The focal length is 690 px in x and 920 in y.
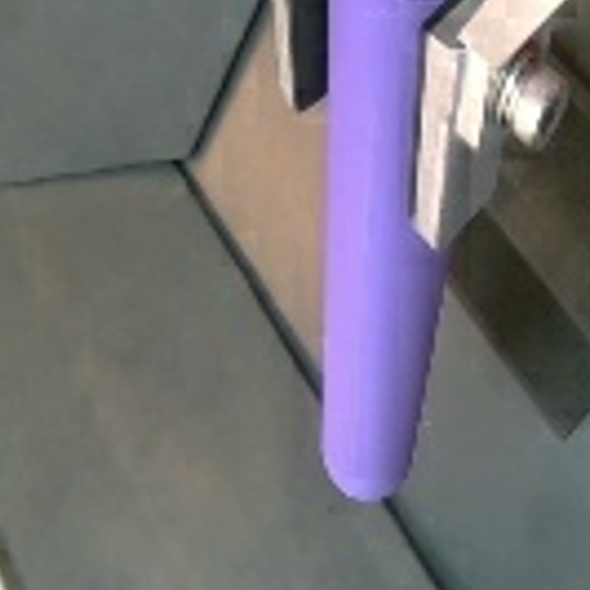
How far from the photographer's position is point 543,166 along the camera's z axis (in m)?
0.359

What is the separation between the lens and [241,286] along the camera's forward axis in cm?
49.4

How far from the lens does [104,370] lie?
481mm

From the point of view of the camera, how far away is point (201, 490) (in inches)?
17.67

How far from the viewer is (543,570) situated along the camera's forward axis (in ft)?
1.261

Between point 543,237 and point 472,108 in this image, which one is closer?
point 472,108

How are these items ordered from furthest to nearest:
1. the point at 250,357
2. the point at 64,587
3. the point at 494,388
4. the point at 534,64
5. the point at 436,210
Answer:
the point at 250,357
the point at 64,587
the point at 494,388
the point at 436,210
the point at 534,64

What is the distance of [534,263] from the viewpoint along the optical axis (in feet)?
1.204

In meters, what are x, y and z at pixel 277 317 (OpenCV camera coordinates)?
(-0.012, 0.011, 0.493)

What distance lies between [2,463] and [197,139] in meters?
0.213

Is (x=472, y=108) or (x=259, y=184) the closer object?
(x=472, y=108)

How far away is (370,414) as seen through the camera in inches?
7.83

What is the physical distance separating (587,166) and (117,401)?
0.315 m

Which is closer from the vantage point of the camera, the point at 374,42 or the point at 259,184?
the point at 374,42

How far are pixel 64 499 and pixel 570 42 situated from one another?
0.366 meters

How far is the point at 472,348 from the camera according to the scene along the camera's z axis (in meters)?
0.400

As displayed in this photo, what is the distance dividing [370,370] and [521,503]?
243mm

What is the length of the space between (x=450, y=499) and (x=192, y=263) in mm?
218

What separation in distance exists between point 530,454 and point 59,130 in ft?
1.207

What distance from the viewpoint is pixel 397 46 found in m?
0.117

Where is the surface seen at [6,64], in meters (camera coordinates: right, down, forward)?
(-0.200, -0.121, 0.494)

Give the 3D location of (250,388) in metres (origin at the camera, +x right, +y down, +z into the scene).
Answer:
(-0.029, 0.046, 0.469)

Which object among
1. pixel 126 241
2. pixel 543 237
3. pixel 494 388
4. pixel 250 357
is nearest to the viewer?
pixel 543 237
